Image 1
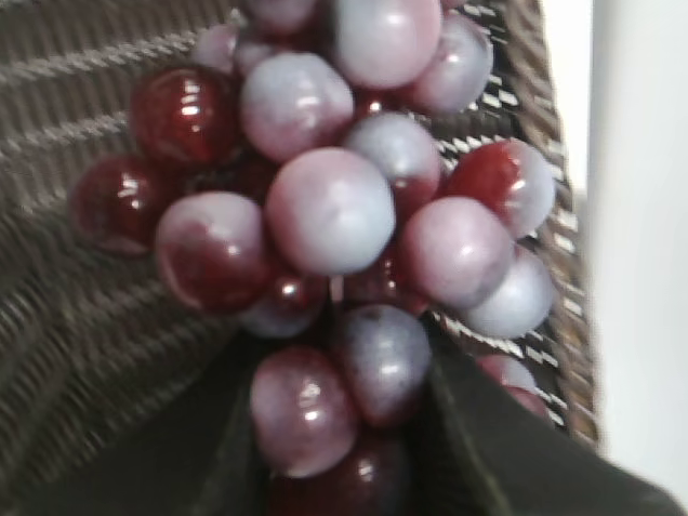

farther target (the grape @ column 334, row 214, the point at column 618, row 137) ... point at column 618, row 137
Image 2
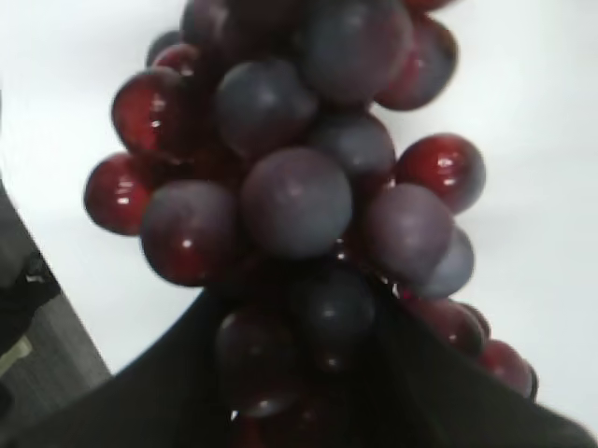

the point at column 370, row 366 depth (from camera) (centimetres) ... 9
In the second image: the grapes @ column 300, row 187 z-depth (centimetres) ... 8
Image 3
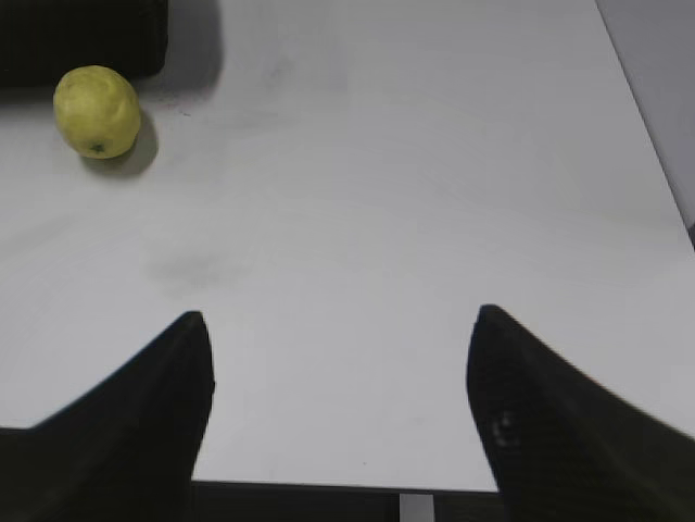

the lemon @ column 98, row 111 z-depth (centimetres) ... 41
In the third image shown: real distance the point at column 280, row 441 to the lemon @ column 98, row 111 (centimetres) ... 28
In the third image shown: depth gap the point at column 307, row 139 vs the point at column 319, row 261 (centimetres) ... 7
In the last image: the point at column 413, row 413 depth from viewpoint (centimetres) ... 35
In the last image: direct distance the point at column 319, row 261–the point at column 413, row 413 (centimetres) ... 14
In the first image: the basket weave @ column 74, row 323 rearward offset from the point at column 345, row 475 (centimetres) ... 11
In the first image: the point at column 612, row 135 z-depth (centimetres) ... 29
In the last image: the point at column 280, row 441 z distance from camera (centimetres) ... 34
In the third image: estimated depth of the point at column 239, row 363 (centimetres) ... 37
